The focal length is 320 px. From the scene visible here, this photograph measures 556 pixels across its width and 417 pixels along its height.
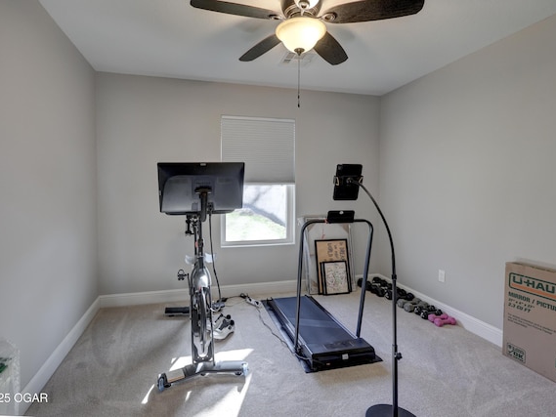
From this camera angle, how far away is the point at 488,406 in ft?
6.40

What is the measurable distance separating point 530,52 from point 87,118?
13.0ft

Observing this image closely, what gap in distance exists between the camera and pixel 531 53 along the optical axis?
2.45 metres

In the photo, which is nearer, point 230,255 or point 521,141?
point 521,141

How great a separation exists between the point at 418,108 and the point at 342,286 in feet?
7.74

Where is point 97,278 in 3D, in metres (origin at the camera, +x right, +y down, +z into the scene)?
(-1.99, 0.78, 3.58)

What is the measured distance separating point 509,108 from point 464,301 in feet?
5.95

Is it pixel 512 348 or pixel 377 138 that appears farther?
pixel 377 138

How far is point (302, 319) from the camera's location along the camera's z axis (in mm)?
3106

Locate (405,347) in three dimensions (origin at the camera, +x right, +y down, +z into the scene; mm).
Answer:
(1095, 1194, 2713)

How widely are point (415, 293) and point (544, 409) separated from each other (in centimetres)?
186

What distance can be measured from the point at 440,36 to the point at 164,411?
343 cm

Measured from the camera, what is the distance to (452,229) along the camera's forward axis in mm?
3204

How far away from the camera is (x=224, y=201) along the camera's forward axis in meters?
2.38

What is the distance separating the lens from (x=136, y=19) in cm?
243

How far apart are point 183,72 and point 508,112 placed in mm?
3189

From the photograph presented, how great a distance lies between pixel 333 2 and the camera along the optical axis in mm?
2128

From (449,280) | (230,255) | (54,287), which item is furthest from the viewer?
(230,255)

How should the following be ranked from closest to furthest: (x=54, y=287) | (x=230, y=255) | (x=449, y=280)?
(x=54, y=287), (x=449, y=280), (x=230, y=255)

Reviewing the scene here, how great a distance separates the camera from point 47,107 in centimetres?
231

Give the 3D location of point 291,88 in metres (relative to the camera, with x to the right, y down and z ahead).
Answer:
(0.18, -1.52, 4.04)

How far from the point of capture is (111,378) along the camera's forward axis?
230 centimetres
